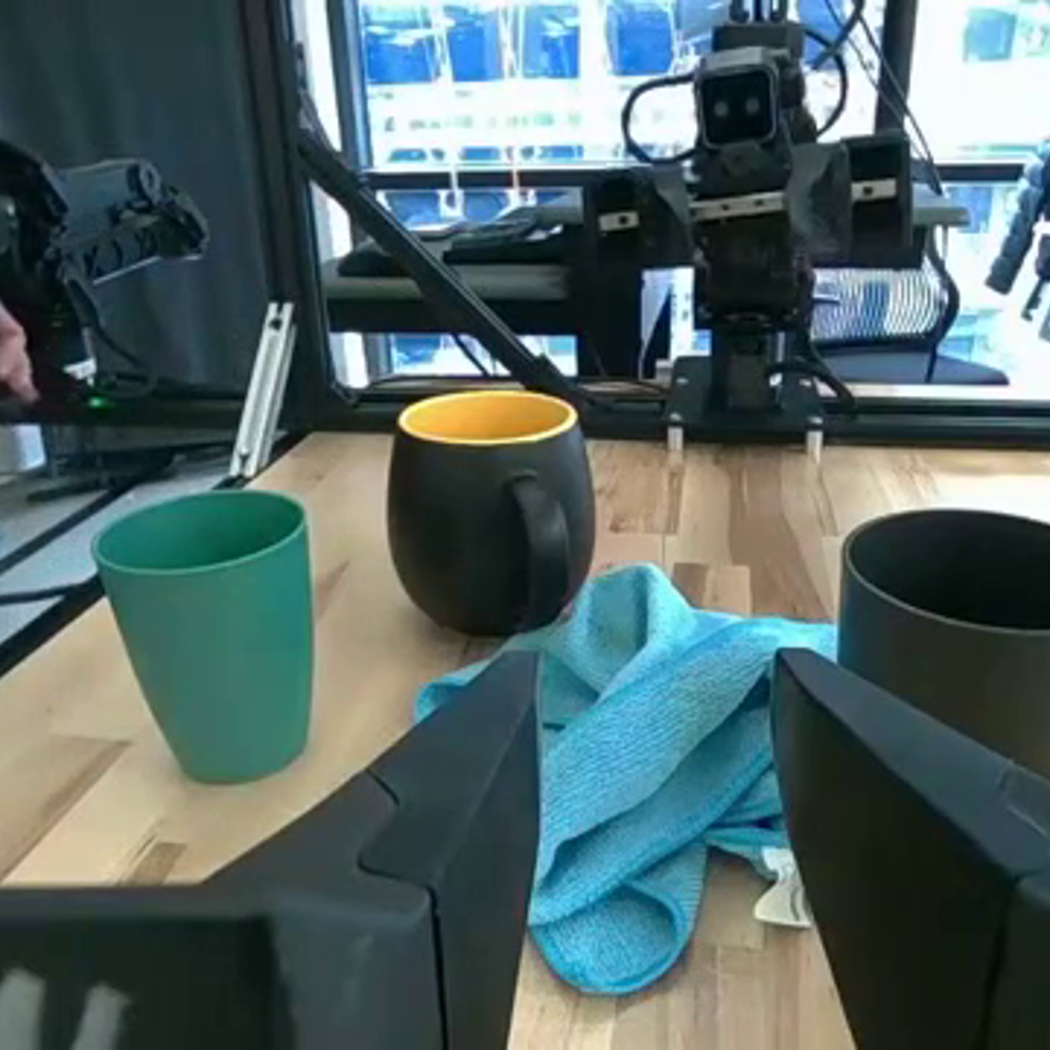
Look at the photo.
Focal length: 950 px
**Question:** From the camera's view, to catch the mug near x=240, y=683 before it topples sideways into the black cup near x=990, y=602, put the support on its left or right side?
**Answer:** right

**Question:** If the photo were rotated 180 degrees, which side of the mug would the black cup be on, right or left?
**Answer:** left

**Question:** In image coordinates where y increases downward, which object has the smaller y value: the mug or the handle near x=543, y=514?
**Answer:** the handle

